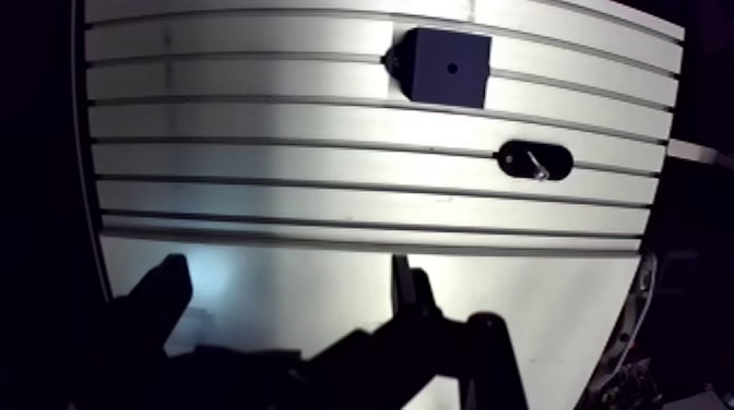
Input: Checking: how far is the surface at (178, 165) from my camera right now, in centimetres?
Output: 47.6 centimetres
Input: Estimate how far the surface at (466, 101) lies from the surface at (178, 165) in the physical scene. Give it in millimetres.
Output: 342 millimetres
